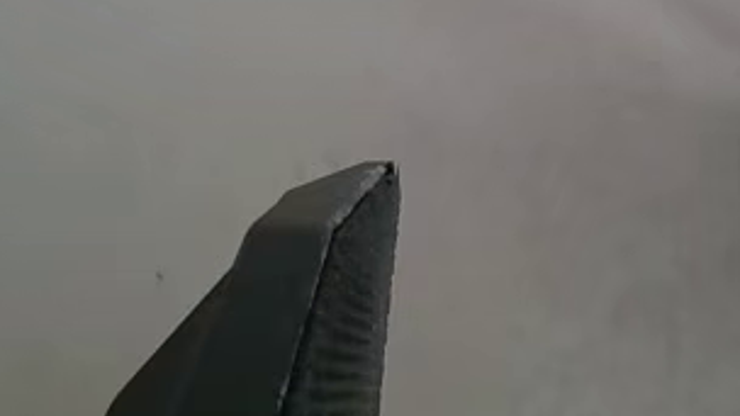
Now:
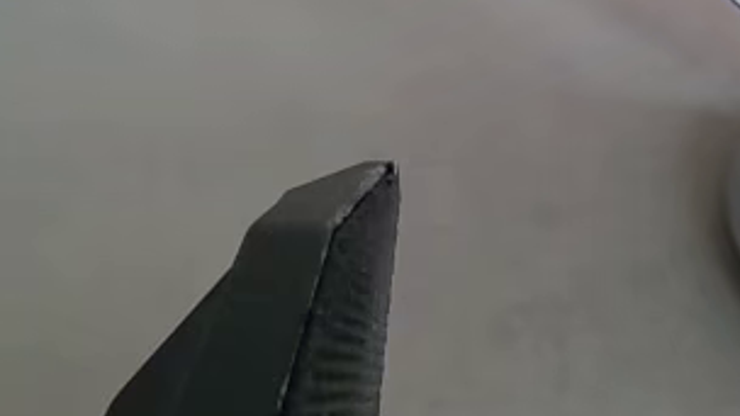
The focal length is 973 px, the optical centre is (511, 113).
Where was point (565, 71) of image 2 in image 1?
[656, 77]
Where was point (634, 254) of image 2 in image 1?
[729, 244]
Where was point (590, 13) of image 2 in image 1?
[675, 21]
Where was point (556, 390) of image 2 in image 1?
[666, 368]
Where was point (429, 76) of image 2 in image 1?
[533, 86]
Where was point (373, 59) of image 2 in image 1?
[482, 72]
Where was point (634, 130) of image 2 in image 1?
[722, 129]
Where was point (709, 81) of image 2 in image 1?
out of view
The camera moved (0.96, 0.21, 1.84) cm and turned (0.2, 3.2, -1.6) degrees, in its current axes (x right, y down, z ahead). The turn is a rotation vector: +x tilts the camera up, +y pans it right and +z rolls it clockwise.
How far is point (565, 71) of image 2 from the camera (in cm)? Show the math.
In image 1: (656, 77)
Lens distortion: small
Corrected for the turn = (656, 77) rotated by (-0.2, -3.2, 1.6) degrees = (602, 84)
Disparity in x = 602 − 565 = 37 px
Pixels from centre = 602 − 511 = 91 px
Depth = (focal length × move right − pixels from centre × move ahead) ÷ disparity = (973 × 0.96 − 91 × 1.84) ÷ 37 = (934.08 − 167.44) ÷ 37 = 766.64 ÷ 37 = 20.7 cm
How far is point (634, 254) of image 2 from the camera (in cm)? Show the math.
In image 1: (729, 244)
Lens distortion: small
Corrected for the turn = (729, 244) rotated by (-0.2, -3.2, 1.6) degrees = (669, 251)
Disparity in x = 669 − 634 = 35 px
Pixels from centre = 669 − 511 = 158 px
Depth = (focal length × move right − pixels from centre × move ahead) ÷ disparity = (973 × 0.96 − 158 × 1.84) ÷ 35 = (934.08 − 290.72) ÷ 35 = 643.36 ÷ 35 = 18.4 cm
